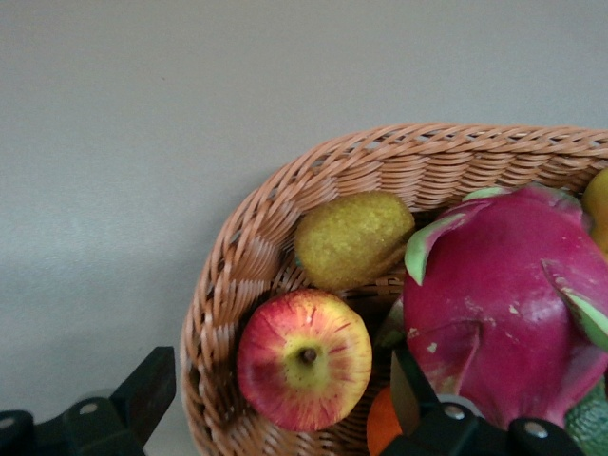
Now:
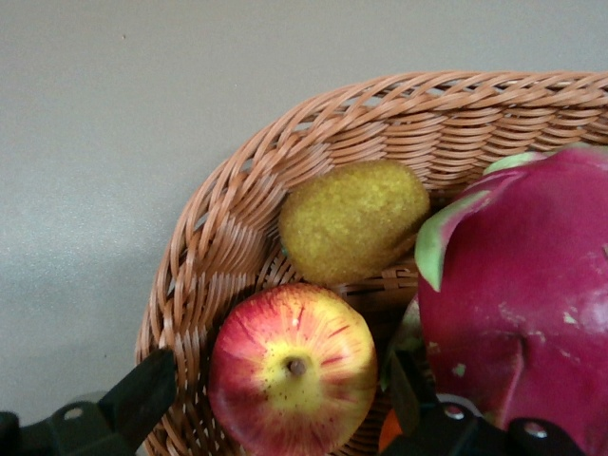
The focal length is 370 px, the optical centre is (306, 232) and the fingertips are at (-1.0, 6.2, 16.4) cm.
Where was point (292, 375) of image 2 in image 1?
[306, 361]
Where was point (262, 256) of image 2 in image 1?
[277, 265]
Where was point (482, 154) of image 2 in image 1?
[459, 185]
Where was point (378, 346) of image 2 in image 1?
[371, 338]
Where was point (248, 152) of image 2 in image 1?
[273, 184]
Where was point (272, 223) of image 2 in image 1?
[287, 239]
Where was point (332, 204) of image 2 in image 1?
[339, 227]
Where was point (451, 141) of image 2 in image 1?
[434, 175]
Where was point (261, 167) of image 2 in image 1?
[284, 197]
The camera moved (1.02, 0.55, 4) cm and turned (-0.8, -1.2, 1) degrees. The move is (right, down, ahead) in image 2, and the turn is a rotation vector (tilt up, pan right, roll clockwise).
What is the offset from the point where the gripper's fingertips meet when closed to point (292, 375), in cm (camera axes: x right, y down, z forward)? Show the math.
In image 1: (306, 361)
Lens distortion: small
With the camera's turn undone = (306, 361) rotated by (0.8, 1.2, -1) degrees = (316, 355)
Shift in x = 316 - 292 = 24 px
Pixels from centre = 316 - 306 = 10 px
Depth = (focal length · move right - pixels from centre · move ahead) / shift = (370 · 1.02 - 10 · 4) / 24 = (377.4 - 40) / 24 = 337.4 / 24 = 14.1 cm
Right of the camera = (x - centre x) · depth / focal length = (292 - 306) · 14.1 / 370 = -0.5 cm
Down from the camera = (y - centre y) · depth / focal length = (375 - 232) · 14.1 / 370 = 5.4 cm
From the fingertips = (right, down, depth) - fingertips = (-0.5, 5.4, 14.1) - (-1.0, 6.2, 16.4) = (0.5, -0.8, -2.3) cm
Between the fingers? yes
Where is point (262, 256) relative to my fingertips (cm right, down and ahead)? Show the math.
In image 1: (277, 265)
Lens distortion: small
With the camera's turn undone = (277, 265) rotated by (0.8, 1.2, -1) degrees = (285, 260)
Shift in x = 285 - 262 = 23 px
Pixels from centre = 285 - 306 = -21 px
Depth = (focal length · move right - pixels from centre · move ahead) / shift = (370 · 1.02 - (-21) · 4) / 23 = (377.4 - (-84)) / 23 = 461.4 / 23 = 20.1 cm
Right of the camera = (x - centre x) · depth / focal length = (262 - 306) · 20.1 / 370 = -2.4 cm
Down from the camera = (y - centre y) · depth / focal length = (256 - 232) · 20.1 / 370 = 1.3 cm
From the fingertips = (right, down, depth) - fingertips = (-2.4, 1.3, 20.1) - (-1.0, 6.2, 16.4) = (-1.4, -4.9, 3.7) cm
Between the fingers? no
